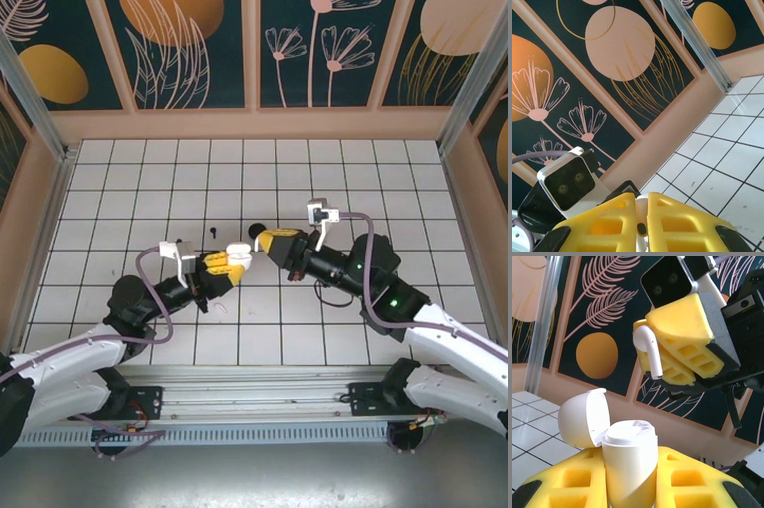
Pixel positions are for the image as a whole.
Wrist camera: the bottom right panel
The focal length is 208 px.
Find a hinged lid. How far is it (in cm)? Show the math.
Location: (585, 415)
Opposite edges: (580, 394), (587, 447)
Apparent span = √((587 − 580)² + (447 − 394)²) = 53 px
Real span ≈ 2.0 cm
Distance from the camera = focal length × real span / apparent span = 208 × 2.0 / 53 = 7.8 cm
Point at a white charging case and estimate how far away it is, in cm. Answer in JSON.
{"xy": [629, 458], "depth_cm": 6.8}
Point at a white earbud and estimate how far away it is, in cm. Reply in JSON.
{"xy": [648, 353], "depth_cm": 11.5}
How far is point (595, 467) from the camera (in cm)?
7.0
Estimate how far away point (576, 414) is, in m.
0.075
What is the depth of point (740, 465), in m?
0.388
